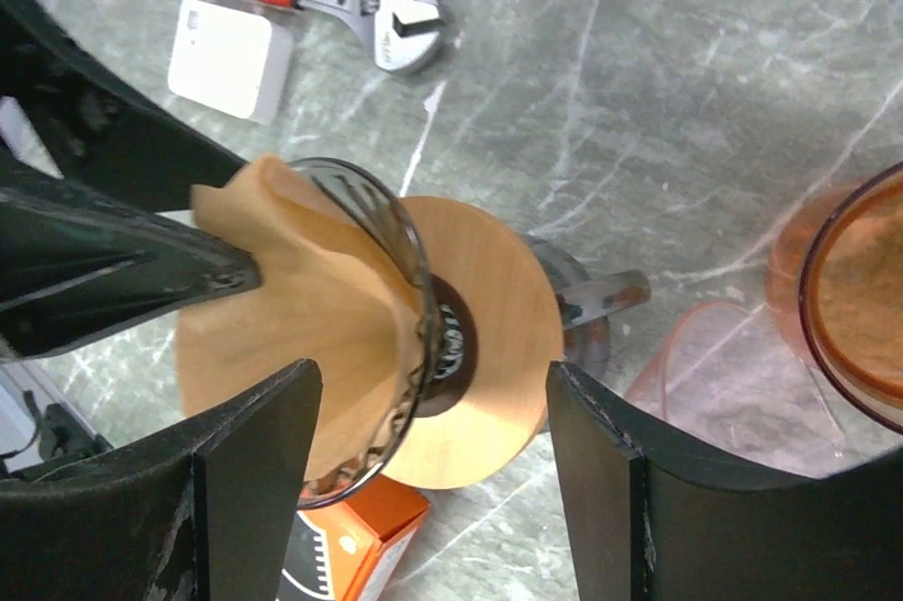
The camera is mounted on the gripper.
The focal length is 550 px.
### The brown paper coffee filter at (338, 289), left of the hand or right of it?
Left

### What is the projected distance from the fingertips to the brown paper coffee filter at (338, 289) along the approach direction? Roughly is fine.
2 centimetres

